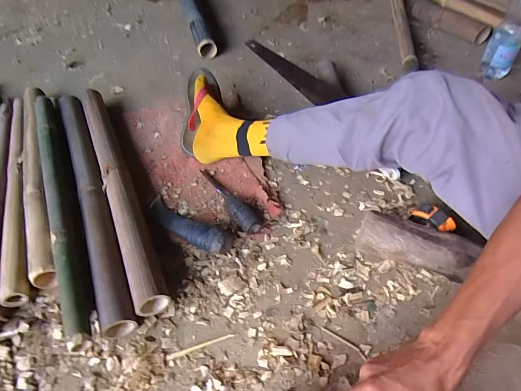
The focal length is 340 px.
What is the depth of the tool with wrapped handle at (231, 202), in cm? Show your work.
Edge pixels: (200, 170), (260, 232)
Actual span ≈ 16.6 cm
Span in pixels = √((260 − 200)² + (232 − 170)²) = 86 px
Distance = focal length × actual span / span in pixels = 340 × 16.6 / 86 = 65.6 cm
